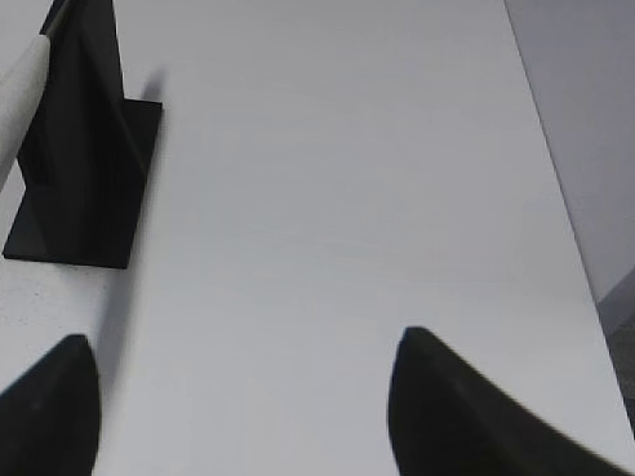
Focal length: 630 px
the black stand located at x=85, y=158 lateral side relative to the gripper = left
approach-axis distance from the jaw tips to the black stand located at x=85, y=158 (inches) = 11
